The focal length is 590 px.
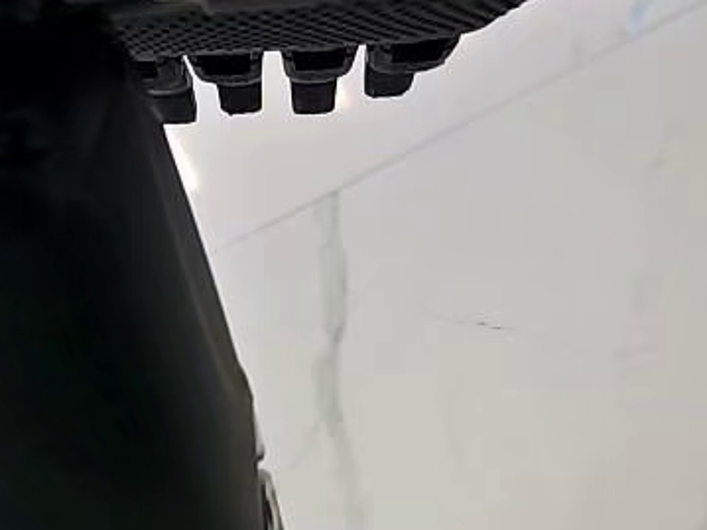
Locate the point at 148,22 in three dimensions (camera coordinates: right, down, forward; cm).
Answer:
(-2.8, -3.3, 7.6)

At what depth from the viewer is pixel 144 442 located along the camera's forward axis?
0.059 meters

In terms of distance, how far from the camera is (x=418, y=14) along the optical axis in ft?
0.282

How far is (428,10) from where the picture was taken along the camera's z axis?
0.281 ft

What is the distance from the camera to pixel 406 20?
88 mm

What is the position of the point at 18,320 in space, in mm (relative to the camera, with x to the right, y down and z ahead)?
(-28, 5, 48)

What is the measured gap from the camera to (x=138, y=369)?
0.057 meters

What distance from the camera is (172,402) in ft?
0.200

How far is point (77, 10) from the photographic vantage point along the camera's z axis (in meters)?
0.056

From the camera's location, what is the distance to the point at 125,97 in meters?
0.055

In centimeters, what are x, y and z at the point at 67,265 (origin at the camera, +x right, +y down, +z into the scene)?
(-2.5, 0.0, 4.9)

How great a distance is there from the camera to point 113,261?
5.3 centimetres
